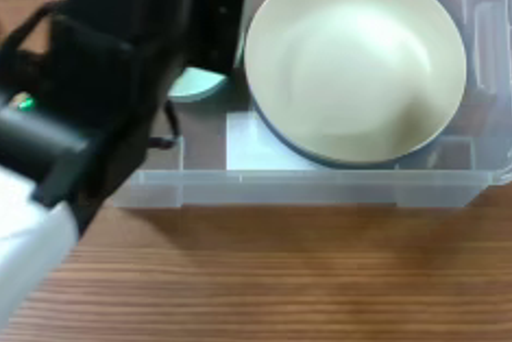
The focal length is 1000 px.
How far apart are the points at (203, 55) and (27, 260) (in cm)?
22.1
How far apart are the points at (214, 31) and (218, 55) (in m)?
0.017
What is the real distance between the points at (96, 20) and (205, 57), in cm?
15.1
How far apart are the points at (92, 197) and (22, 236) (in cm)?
5.6
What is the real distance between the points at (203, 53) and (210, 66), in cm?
1.0
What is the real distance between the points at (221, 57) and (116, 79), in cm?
13.8
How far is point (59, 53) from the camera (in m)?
0.510
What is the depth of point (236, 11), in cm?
61.3
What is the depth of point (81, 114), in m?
0.475
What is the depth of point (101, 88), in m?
0.512
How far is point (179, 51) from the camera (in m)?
0.573
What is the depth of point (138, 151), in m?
0.516
